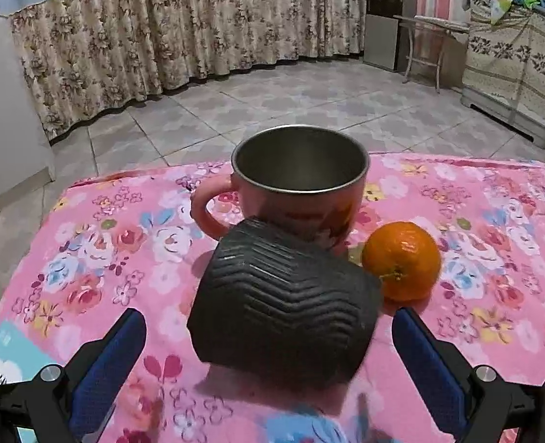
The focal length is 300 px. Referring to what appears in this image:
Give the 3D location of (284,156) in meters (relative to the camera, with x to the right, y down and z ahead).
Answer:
(0.008, -0.043, 0.197)

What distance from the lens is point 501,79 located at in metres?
1.381

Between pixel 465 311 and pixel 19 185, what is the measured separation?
170.8 cm

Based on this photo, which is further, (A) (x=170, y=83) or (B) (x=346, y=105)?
(A) (x=170, y=83)

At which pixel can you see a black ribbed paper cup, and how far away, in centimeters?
(284, 312), 11.2 centimeters

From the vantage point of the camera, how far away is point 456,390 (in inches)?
2.34

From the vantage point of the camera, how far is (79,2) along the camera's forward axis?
1.169 m

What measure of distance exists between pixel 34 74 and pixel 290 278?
202.7cm

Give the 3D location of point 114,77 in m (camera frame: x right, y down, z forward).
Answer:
(-1.033, -0.953, 1.630)

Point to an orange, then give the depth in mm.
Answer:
[401,260], 155 mm

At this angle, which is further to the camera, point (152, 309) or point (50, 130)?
point (50, 130)

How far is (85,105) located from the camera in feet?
5.267

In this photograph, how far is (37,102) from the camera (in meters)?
1.318

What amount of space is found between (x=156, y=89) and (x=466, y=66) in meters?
2.173

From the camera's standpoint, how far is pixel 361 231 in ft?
0.707

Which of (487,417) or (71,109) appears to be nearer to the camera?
(487,417)

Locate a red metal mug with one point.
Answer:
(297, 190)

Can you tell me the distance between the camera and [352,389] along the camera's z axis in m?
0.135

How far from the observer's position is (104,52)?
58.30 inches

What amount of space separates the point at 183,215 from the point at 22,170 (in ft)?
4.830
